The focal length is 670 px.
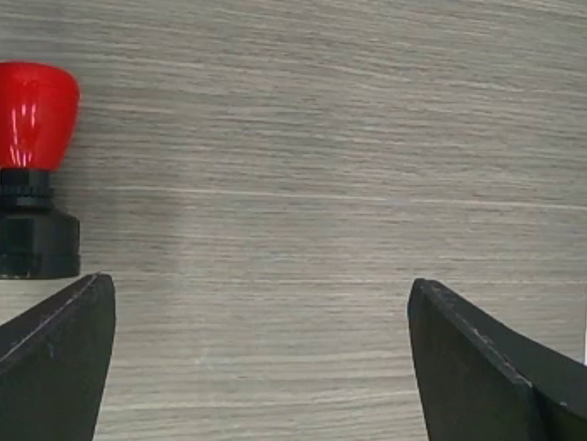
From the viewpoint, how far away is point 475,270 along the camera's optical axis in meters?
0.324

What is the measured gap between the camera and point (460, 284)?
0.321m

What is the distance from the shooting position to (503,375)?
0.091 m

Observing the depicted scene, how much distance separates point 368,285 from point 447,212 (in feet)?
0.172

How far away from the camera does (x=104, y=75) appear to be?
0.861 ft

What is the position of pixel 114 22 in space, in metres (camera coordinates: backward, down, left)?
(-0.263, -0.079, 0.072)

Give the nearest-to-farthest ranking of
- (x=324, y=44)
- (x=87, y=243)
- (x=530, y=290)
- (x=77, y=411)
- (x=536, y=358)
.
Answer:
(x=536, y=358), (x=77, y=411), (x=87, y=243), (x=324, y=44), (x=530, y=290)

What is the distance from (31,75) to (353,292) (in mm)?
163

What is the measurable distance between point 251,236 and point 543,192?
0.153 metres

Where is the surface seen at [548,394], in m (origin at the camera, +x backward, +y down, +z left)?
(-0.082, 0.021, -0.031)

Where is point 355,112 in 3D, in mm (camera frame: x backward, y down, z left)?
(-300, -48, -28)

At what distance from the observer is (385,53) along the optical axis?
30.4cm

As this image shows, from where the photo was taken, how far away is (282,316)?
0.957 ft

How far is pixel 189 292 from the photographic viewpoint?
277 mm

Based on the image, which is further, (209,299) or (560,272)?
(560,272)

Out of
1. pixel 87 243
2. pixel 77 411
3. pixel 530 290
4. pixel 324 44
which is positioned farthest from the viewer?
pixel 530 290

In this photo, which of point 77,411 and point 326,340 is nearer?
point 77,411

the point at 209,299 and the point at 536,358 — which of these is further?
the point at 209,299

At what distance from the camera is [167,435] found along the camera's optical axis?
27.6cm

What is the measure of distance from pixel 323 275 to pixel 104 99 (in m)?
0.120

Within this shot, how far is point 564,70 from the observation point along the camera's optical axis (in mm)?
338

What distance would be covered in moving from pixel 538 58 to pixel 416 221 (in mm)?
105

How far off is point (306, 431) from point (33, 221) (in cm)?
15.2
